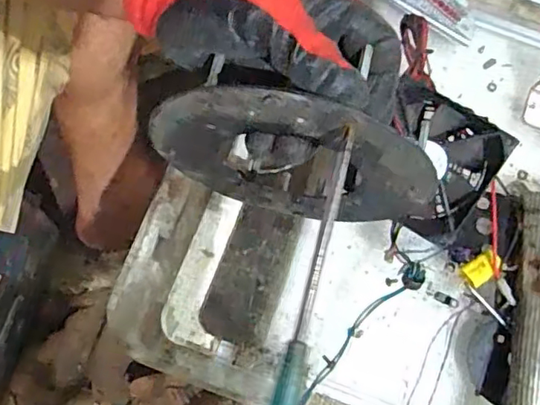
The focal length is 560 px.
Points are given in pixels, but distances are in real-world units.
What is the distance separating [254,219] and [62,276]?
0.383m

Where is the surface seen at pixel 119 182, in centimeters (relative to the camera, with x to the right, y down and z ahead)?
(-17.3, -2.3, 64.7)

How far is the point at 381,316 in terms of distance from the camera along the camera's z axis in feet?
1.369

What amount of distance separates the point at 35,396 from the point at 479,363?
499mm

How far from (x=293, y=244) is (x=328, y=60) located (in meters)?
0.188

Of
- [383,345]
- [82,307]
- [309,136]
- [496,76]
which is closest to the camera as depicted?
[309,136]

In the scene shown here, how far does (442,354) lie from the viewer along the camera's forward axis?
0.415 meters

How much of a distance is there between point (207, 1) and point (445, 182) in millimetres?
220

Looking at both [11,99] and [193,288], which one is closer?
[11,99]

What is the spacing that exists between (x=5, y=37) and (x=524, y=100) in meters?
0.404

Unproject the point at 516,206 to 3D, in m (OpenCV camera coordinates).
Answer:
(0.191, 0.003, 0.437)

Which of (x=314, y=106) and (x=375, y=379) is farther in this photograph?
(x=375, y=379)

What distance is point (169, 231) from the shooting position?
437 mm

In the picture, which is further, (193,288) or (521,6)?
(521,6)

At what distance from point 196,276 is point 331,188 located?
0.400ft

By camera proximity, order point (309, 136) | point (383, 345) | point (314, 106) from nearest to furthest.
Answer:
point (314, 106), point (309, 136), point (383, 345)

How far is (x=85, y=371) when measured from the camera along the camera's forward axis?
667mm

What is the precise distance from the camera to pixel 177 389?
2.075 ft

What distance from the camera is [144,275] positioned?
428mm

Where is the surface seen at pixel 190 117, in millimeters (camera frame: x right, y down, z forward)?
(-45, -48, 318)

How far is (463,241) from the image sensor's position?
0.431 m

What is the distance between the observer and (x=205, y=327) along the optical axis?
1.343 feet

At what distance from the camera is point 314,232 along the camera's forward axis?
430 millimetres
